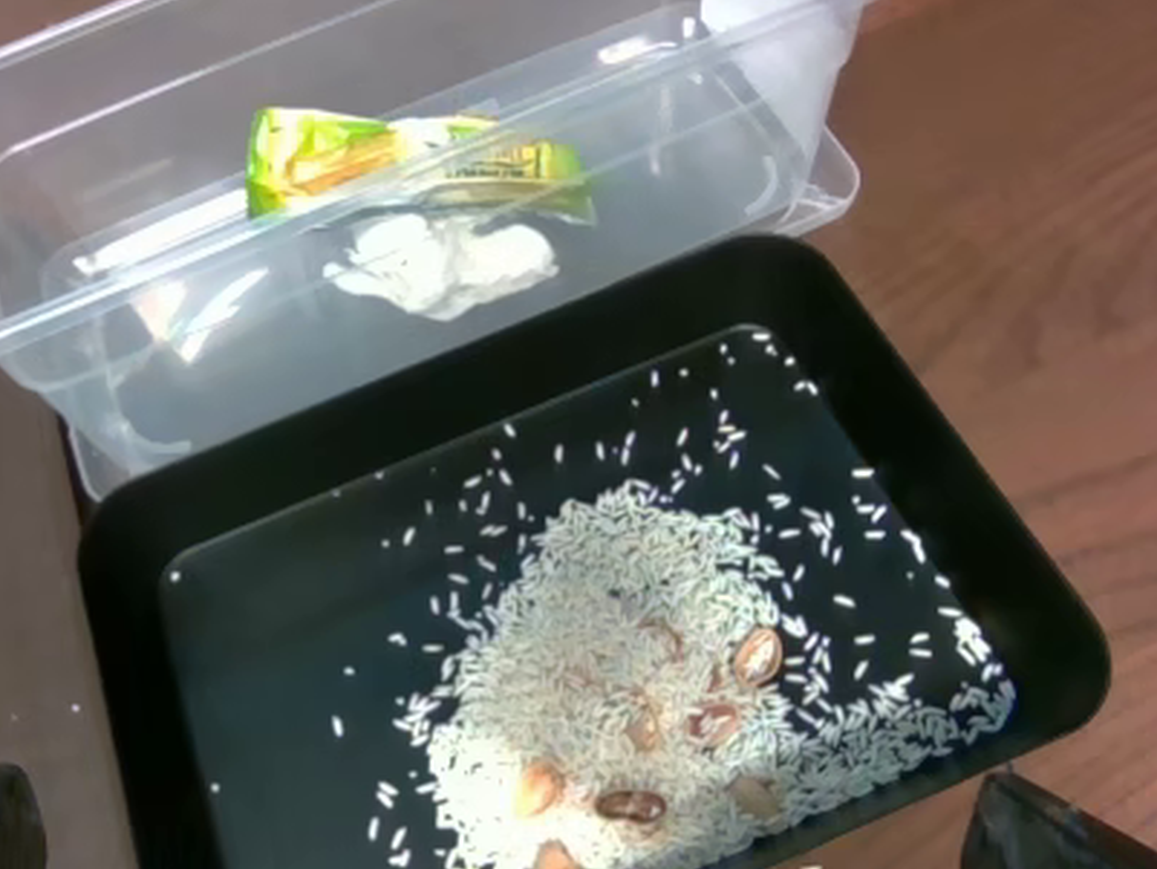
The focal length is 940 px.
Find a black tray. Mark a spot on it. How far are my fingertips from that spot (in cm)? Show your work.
Where the fingertips would meet: at (488, 854), depth ≈ 9.5 cm
Black tray: at (252, 570), depth ≈ 33.1 cm
Ahead = object depth − fingertip depth = 33.1 − 9.5 = 23.6 cm
Right of the fingertips ≈ -8.4 cm
Down from the fingertips ≈ -1.4 cm
Straight-line distance = √(ahead² + right² + down²) = √(23.6² + (-8.4)² + (-1.4)²) = 25.1 cm
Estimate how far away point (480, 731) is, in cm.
29.6
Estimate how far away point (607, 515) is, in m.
0.322
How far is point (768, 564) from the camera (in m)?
0.307
